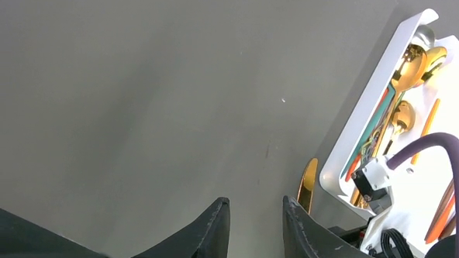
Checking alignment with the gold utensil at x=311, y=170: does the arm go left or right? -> right
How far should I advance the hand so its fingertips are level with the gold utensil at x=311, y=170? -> 13.9 cm along the approach axis.
